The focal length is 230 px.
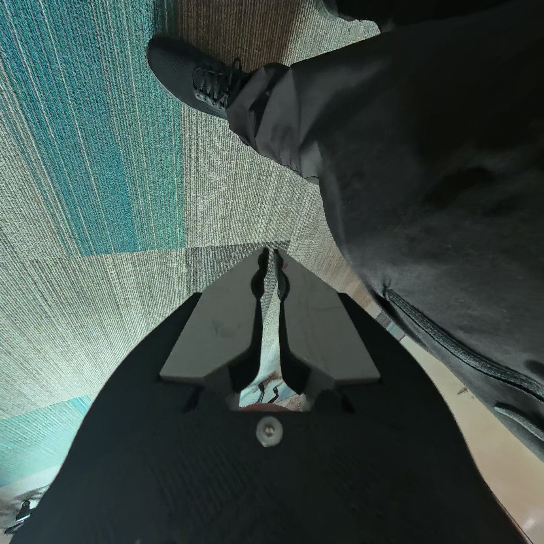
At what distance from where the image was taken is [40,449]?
139.6 centimetres

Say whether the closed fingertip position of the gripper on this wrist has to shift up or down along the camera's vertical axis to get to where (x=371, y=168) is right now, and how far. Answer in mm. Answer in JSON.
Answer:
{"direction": "up", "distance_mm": 70}

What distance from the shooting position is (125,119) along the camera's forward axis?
53.9cm

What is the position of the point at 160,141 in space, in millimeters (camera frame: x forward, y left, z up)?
(597, 291, 341)

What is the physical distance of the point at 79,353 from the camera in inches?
38.87

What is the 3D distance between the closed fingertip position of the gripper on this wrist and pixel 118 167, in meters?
0.65

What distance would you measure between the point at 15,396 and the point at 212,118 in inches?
55.81

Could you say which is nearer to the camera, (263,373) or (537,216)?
(537,216)

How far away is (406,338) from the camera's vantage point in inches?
130.66

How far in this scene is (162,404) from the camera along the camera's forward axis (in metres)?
0.06

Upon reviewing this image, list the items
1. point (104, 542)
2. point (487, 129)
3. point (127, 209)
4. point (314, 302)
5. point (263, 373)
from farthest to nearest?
point (263, 373), point (127, 209), point (487, 129), point (314, 302), point (104, 542)

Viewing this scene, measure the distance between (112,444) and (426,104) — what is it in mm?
231

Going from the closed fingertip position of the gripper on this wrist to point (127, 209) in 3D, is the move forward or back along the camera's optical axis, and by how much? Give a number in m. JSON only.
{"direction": "forward", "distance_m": 0.524}

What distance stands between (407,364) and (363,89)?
0.24 metres

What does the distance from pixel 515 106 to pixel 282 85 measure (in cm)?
31.2

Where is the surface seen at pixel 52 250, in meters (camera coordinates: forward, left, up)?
(0.668, 0.642, 0.062)

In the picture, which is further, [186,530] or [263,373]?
[263,373]

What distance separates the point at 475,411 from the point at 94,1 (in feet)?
14.26

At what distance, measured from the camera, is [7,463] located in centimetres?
134.5

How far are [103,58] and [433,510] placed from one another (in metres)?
0.74

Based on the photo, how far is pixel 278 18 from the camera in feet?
1.74

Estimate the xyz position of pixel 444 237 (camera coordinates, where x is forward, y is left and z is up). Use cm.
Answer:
(12.9, -9.7, 2.0)

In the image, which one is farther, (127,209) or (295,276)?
(127,209)

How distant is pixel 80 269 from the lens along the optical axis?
0.74 meters

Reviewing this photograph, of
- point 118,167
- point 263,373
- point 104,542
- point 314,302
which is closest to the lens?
point 104,542

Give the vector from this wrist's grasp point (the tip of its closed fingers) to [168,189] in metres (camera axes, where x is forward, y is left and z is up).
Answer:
(0.534, 0.311, 0.232)

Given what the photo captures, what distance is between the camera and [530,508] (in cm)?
246.1
